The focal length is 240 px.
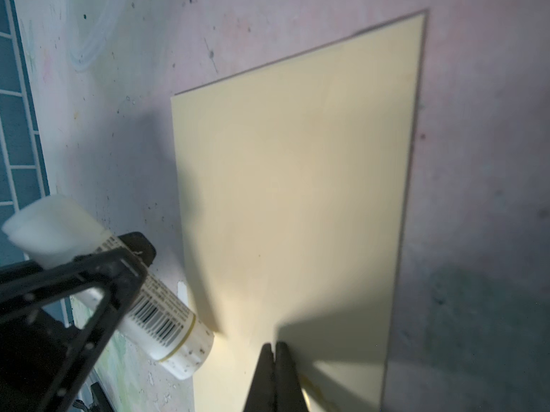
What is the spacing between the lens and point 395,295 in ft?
0.212

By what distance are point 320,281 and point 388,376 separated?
0.031 m

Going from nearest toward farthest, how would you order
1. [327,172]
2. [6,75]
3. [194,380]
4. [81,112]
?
[327,172], [194,380], [81,112], [6,75]

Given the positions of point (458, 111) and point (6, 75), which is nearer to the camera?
point (458, 111)

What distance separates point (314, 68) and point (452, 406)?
9.2 cm

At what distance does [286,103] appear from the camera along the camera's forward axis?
0.080 metres

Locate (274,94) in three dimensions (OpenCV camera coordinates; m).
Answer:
(0.000, -0.035, 0.083)

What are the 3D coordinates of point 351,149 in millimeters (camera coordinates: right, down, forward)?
(21, -15, 68)

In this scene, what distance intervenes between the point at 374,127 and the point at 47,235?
11.3 centimetres

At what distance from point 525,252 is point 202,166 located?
11.0cm

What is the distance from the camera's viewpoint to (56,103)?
1.009 feet

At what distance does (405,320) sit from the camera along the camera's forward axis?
6.3 cm

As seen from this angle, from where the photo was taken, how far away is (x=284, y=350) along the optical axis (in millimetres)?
86

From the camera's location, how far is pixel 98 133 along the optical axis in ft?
0.705

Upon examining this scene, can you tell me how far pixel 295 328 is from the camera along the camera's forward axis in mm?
88

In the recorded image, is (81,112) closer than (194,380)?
No

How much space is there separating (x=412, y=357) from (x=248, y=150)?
0.080 metres

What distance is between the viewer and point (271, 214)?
0.090 m

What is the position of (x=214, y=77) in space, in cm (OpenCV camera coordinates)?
(-2.5, -5.0, 10.2)

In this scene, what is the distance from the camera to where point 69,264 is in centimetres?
8.2

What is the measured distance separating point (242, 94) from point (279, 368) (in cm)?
9.2

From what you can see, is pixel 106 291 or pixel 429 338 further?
pixel 106 291

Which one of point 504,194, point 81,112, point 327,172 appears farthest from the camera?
point 81,112
